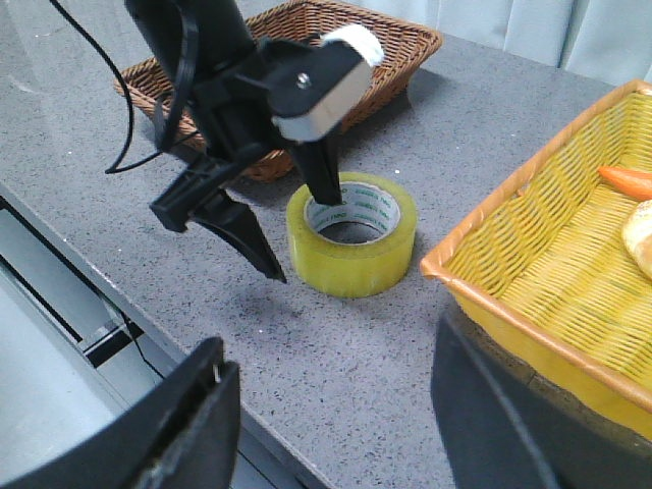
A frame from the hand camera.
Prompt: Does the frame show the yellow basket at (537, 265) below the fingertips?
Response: No.

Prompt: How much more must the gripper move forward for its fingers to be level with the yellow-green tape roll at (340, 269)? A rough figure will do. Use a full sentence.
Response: Looking down the gripper's axis, the fingertips are behind the yellow-green tape roll at (340, 269) by 26 cm.

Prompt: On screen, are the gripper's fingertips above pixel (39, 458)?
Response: Yes.

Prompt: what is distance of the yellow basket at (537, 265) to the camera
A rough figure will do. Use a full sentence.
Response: The camera sees the yellow basket at (537, 265) at a depth of 42 cm.

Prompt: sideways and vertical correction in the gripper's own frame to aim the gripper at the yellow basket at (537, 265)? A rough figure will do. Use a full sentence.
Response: The sideways and vertical offset from the gripper's axis to the yellow basket at (537, 265) is 17 cm right and 10 cm down.

